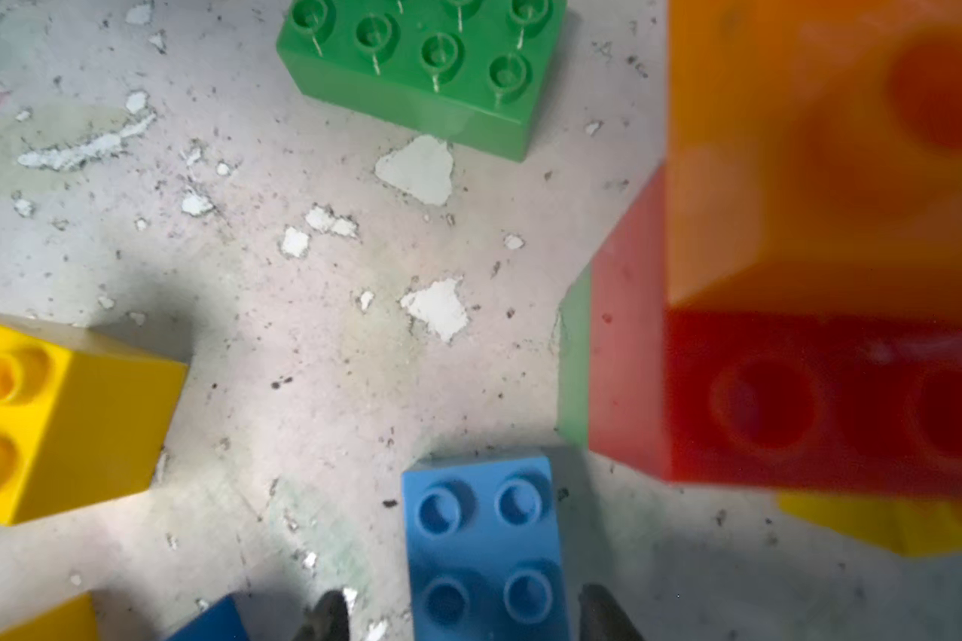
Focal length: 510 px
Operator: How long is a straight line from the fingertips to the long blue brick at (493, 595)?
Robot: 0.9 cm
